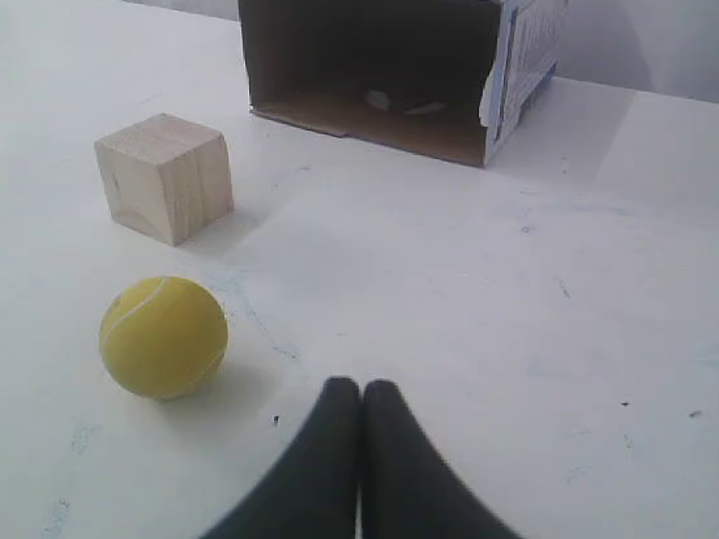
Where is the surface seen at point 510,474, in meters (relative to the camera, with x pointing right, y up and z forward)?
(0.070, -0.094, 0.301)

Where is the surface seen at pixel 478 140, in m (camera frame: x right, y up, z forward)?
(0.105, 0.114, 0.564)

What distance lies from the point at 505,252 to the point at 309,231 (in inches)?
5.42

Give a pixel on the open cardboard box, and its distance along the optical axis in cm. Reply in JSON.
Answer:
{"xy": [396, 43], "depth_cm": 71.7}

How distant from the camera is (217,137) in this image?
0.444 m

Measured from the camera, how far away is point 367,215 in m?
0.474

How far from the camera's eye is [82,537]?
10.93 inches

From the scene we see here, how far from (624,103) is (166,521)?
56.4 cm

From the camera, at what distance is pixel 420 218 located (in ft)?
1.550

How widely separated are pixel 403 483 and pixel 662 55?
74.8cm

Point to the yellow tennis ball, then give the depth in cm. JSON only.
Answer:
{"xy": [163, 337], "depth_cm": 30.4}

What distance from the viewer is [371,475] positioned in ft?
0.286

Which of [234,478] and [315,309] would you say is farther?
[315,309]

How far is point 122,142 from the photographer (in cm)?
43.1

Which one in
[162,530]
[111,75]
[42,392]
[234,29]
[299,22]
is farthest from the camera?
[234,29]

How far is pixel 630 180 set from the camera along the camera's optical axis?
516 mm

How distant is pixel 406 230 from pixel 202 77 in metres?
0.360

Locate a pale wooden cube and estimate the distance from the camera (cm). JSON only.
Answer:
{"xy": [165, 176], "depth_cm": 41.5}

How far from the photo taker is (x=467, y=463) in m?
0.305

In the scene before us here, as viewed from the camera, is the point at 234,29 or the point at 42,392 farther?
the point at 234,29
